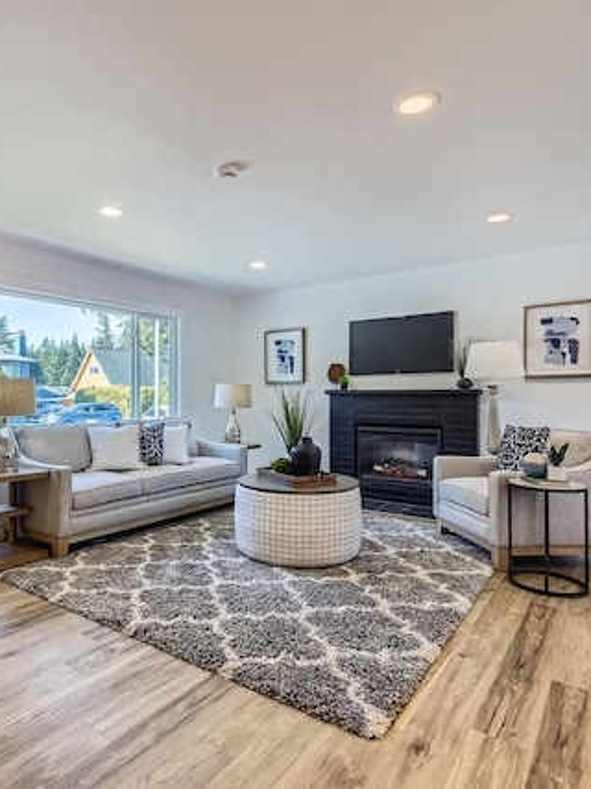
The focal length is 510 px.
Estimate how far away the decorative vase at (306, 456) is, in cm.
344.7
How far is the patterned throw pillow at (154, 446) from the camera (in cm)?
455.5
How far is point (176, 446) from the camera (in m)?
4.641
